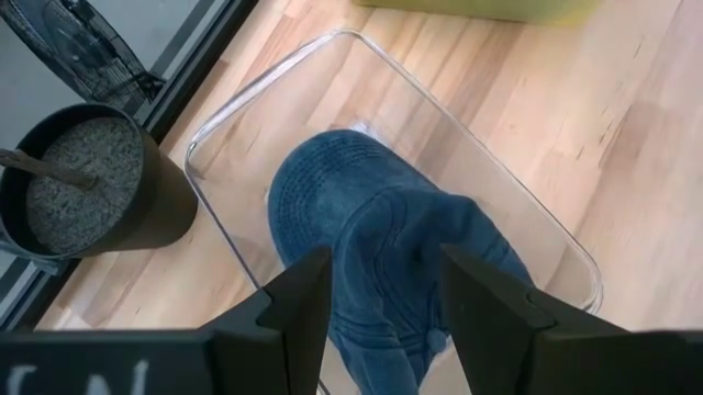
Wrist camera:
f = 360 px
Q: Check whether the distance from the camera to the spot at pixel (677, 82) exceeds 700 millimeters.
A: No.
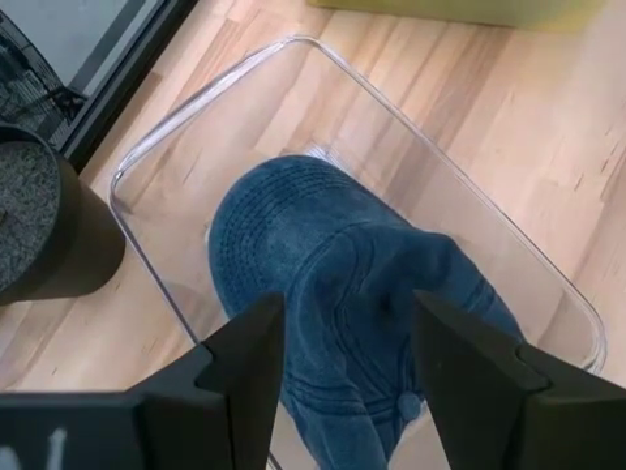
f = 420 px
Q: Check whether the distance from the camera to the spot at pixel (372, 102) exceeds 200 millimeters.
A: Yes.
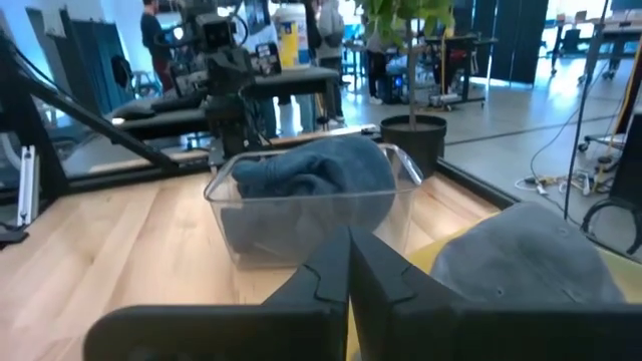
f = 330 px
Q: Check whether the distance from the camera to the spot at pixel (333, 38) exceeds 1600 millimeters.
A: Yes.
